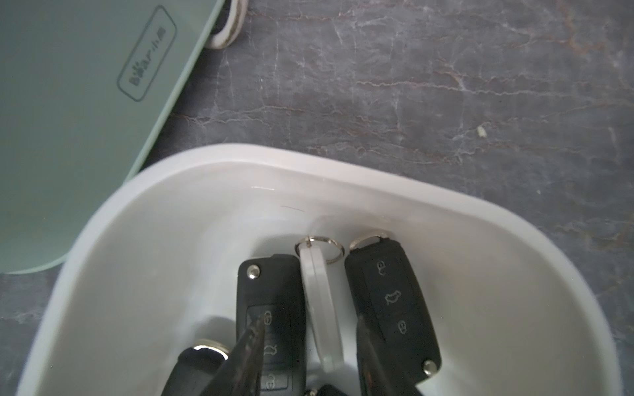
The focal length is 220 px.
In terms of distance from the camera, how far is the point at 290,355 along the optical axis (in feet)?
0.346

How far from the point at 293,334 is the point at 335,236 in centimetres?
5.1

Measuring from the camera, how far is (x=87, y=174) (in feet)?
0.311

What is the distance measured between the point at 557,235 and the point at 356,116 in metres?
0.140

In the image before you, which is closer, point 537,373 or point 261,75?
point 537,373

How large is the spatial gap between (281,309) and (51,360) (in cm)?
7.4

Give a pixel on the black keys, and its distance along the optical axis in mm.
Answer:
(271, 284), 110 mm

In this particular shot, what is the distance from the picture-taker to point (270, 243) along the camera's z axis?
4.98 inches

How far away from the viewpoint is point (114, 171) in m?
0.105

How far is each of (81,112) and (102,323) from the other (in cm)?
7.1

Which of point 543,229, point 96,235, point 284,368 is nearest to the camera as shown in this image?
point 96,235

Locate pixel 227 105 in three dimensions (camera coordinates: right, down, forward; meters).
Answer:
(-0.052, -0.054, 0.140)

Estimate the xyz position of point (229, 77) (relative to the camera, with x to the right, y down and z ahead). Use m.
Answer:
(-0.052, -0.072, 0.143)

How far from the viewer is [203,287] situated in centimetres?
12.1

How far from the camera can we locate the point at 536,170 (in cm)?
14.0

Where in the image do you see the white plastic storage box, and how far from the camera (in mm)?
[274,158], 70 mm

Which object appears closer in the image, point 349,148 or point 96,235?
point 96,235

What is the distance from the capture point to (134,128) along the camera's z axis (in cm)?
10.6

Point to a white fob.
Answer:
(317,291)

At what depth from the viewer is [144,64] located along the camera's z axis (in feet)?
0.322
